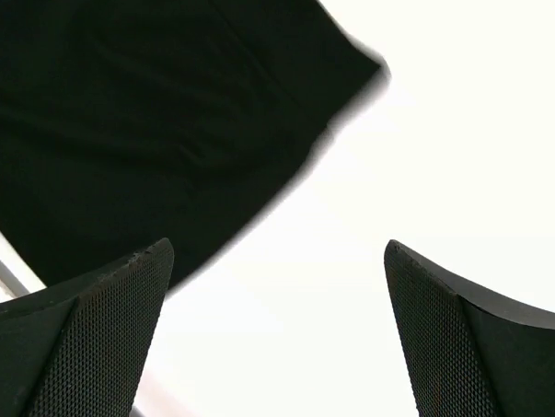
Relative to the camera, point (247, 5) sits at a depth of 0.281 meters.
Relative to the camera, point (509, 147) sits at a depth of 0.274 meters.
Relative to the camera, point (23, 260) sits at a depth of 0.347 meters.
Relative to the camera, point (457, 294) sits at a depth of 0.087 meters.
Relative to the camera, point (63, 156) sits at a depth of 0.323 meters.
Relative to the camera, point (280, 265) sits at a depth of 0.315 meters.
